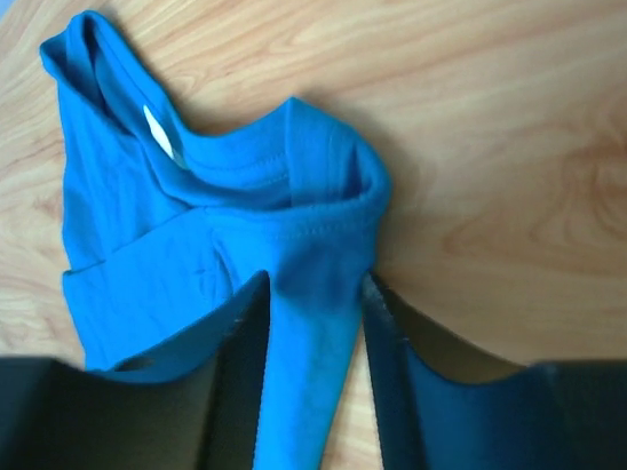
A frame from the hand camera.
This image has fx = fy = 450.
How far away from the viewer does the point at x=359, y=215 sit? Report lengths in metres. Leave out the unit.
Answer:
0.133
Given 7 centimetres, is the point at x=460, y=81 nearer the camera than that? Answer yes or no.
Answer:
No
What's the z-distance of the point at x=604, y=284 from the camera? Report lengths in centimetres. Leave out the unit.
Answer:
10.4
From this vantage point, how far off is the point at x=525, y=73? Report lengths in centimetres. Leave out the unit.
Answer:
10.3
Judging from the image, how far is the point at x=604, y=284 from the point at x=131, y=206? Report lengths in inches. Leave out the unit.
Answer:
8.1
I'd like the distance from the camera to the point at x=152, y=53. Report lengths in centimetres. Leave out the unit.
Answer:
19.9
